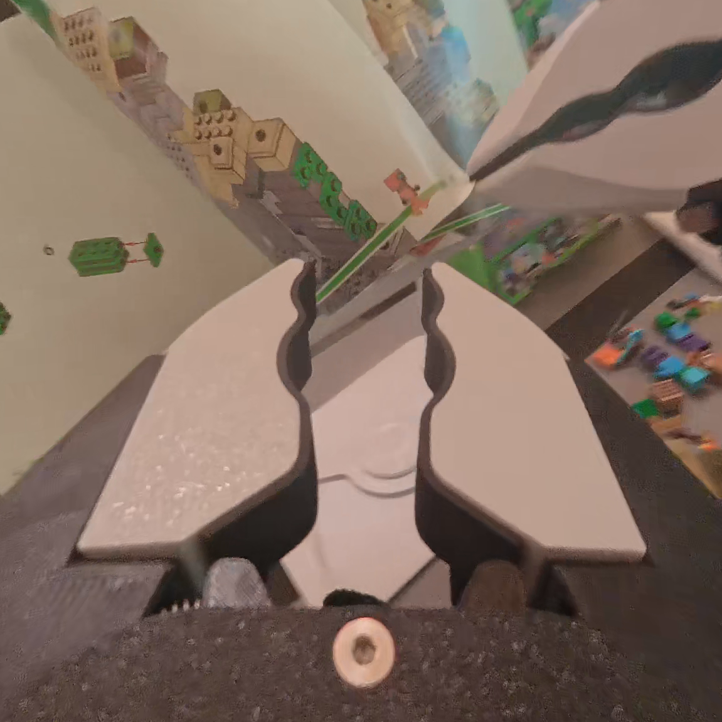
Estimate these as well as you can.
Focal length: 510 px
Please tell me the depth of the surface at <647, 413> as seen from the camera. Round it.
35 cm
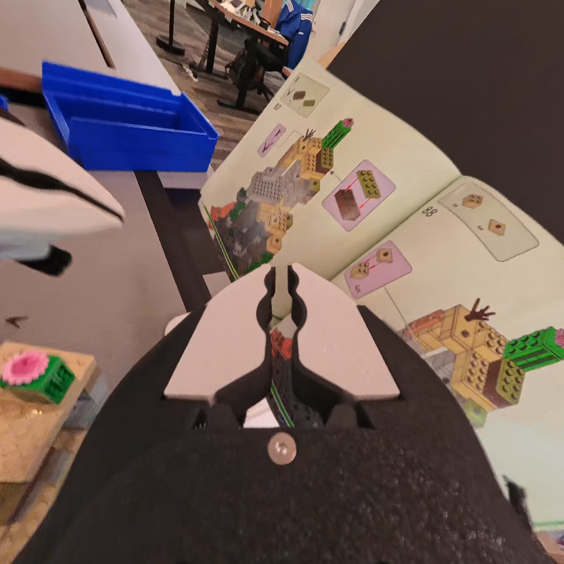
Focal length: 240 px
Please tell me the depth of the surface at <162, 78> as seen from the camera. Round it.
75 cm
